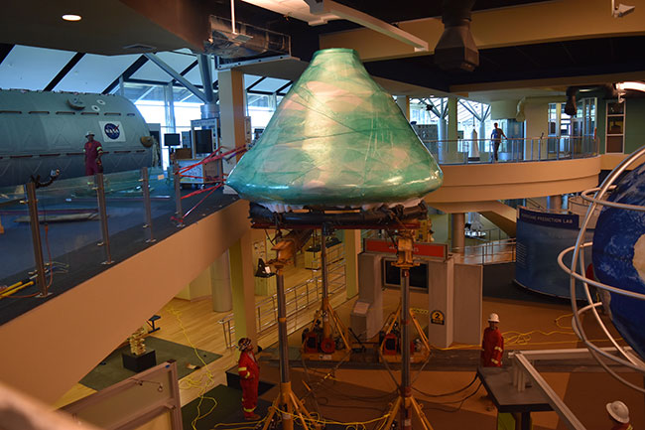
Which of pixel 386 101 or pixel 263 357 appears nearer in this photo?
pixel 386 101

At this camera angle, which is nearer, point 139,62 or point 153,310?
point 153,310

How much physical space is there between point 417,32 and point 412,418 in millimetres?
7343

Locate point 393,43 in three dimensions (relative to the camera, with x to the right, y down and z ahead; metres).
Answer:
(1.52, -3.69, 10.72)

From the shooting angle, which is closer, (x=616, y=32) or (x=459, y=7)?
(x=459, y=7)

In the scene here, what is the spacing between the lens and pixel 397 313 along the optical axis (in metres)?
10.5

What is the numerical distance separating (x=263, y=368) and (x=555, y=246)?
8806mm

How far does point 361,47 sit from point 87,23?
6583 mm

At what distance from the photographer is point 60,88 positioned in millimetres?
18047

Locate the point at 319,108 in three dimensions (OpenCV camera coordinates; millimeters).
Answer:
(-49, -1498, 7035)

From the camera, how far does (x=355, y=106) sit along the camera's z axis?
7023 mm

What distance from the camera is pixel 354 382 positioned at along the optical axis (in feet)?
32.2

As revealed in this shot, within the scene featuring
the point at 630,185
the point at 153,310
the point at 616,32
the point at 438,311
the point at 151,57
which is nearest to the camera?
the point at 630,185

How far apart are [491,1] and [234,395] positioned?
8840 mm

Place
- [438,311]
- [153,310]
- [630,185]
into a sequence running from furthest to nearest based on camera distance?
[438,311]
[153,310]
[630,185]

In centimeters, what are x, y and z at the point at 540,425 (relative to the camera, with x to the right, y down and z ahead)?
(342, 330, 783)

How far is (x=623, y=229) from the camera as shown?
1989 mm

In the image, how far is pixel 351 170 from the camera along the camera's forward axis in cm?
638

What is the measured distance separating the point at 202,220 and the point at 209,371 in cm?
460

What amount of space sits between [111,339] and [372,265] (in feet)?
25.8

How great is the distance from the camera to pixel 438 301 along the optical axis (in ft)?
36.3

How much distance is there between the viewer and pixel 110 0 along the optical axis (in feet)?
15.1

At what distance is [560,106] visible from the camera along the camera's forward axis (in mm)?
34219
